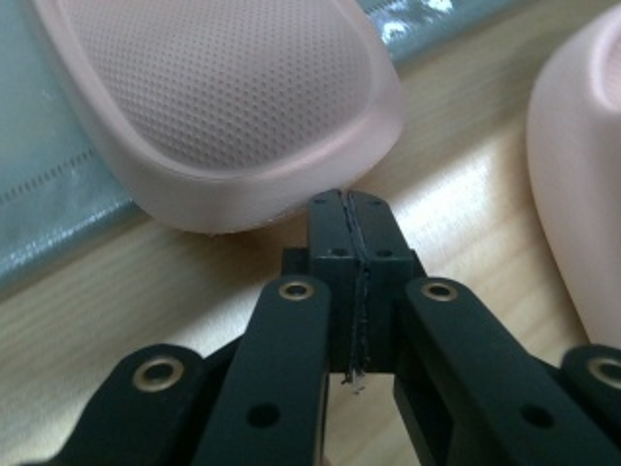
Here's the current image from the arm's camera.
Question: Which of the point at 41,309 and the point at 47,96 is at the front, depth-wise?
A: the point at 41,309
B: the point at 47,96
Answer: A

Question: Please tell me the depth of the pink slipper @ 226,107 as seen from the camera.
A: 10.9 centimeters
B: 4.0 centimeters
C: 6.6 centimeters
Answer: A

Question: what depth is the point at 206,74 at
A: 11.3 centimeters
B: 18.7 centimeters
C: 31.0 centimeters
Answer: A

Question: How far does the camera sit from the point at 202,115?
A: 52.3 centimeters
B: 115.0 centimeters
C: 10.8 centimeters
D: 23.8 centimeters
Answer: C

